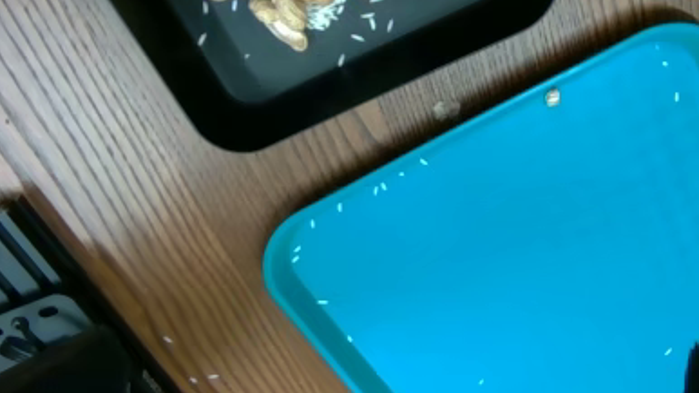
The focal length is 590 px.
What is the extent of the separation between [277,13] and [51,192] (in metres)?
0.17

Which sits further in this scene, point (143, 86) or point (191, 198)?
point (191, 198)

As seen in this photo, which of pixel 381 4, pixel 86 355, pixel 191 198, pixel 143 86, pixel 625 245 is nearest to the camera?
pixel 86 355

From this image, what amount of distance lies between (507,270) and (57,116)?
0.28 meters

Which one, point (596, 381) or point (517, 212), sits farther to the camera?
point (596, 381)

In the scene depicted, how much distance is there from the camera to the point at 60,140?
32.9 centimetres

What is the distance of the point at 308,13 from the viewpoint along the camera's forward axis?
0.958 ft

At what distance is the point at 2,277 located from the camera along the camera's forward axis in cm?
34.8

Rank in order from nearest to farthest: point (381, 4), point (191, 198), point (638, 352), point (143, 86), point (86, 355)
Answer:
1. point (86, 355)
2. point (381, 4)
3. point (143, 86)
4. point (191, 198)
5. point (638, 352)

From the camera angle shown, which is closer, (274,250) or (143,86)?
(143,86)

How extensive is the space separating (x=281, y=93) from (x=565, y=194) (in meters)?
0.18

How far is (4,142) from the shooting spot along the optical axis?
328mm

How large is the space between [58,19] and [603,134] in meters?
0.30

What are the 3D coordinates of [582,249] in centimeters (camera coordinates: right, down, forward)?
(15.3, 3.4, 37.6)

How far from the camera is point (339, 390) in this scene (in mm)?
436

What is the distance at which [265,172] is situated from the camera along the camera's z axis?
13.50 inches

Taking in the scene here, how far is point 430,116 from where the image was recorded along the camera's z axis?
32.7 cm

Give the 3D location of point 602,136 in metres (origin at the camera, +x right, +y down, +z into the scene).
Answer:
(0.150, -0.035, 0.334)

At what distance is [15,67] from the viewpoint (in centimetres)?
30.8

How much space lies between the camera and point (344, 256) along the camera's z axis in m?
0.37

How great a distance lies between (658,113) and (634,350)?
192 millimetres

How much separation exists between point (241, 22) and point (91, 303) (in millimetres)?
195

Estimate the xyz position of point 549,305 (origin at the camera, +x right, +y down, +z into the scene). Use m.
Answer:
(0.138, 0.074, 0.399)
